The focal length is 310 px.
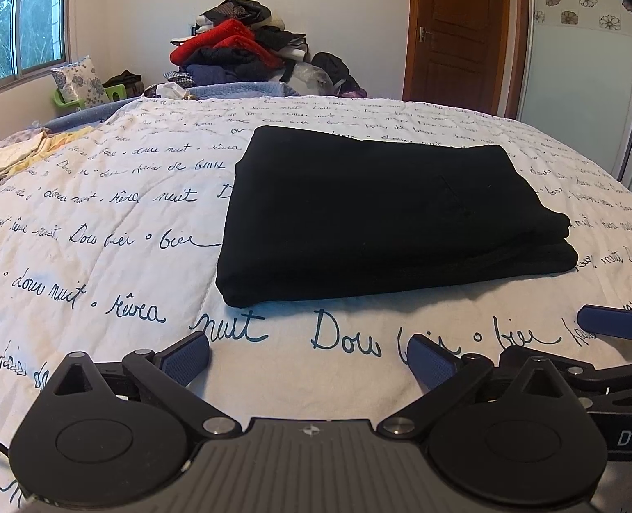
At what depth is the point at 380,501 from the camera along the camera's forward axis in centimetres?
3.9

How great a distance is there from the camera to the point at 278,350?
144 mm

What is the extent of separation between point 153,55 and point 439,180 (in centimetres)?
287.0

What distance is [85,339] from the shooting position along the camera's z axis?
0.448ft

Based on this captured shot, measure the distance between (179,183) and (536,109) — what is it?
1590mm

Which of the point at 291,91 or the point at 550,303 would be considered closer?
the point at 550,303

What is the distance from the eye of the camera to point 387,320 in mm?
158

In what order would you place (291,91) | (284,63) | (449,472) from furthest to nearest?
1. (284,63)
2. (291,91)
3. (449,472)

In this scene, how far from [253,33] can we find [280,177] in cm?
193.8

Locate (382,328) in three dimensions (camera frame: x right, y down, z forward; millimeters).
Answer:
(34, 38, 154)

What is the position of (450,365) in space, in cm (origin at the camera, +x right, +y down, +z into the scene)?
(4.9, 3.9, 9.7)

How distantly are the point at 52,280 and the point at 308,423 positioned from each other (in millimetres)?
227

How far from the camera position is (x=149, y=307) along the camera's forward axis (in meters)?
0.161

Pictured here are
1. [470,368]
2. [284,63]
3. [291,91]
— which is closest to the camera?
[470,368]

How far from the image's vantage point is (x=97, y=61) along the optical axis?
1.733 meters

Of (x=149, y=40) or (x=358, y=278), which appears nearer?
(x=358, y=278)

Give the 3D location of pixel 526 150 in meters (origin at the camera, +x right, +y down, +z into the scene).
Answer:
(0.388, -0.199, 0.440)

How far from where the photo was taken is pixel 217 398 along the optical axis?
0.123m

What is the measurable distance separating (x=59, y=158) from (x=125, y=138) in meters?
0.127

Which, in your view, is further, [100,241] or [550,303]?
[100,241]

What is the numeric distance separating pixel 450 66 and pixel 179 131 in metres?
2.476

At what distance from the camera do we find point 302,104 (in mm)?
603

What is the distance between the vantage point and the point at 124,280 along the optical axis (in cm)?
17.6
